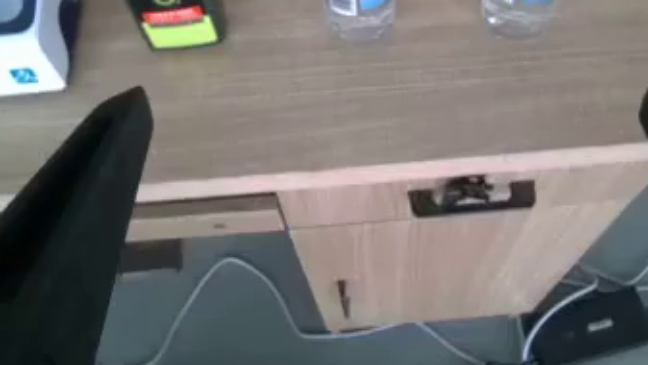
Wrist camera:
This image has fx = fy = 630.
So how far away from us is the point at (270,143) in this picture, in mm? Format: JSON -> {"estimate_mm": 463}
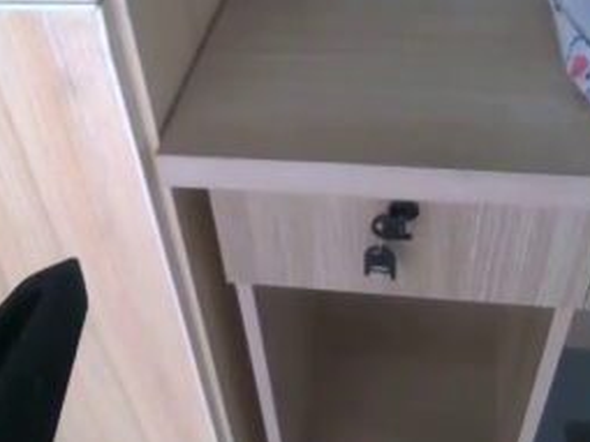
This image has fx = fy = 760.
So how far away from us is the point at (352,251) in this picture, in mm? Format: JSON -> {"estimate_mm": 595}
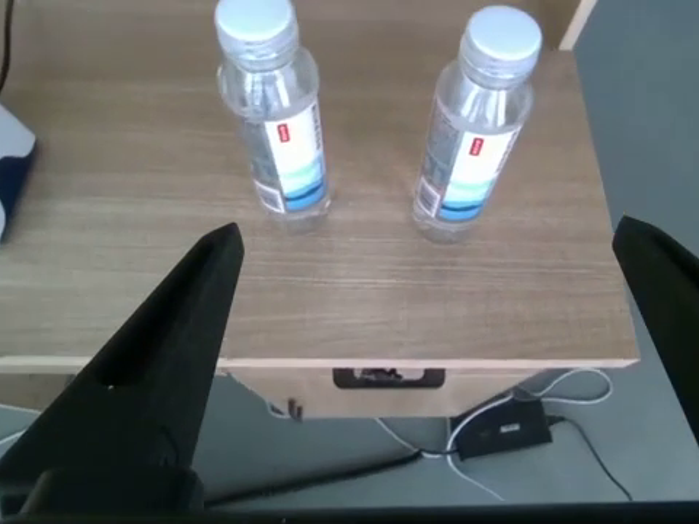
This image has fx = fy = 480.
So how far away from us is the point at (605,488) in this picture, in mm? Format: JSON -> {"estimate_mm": 1001}
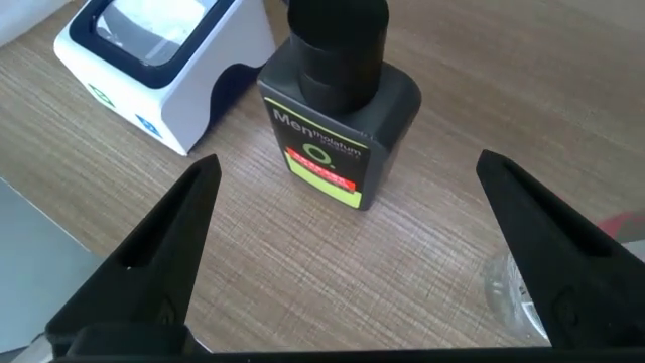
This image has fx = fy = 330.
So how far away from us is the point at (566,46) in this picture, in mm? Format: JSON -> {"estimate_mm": 260}
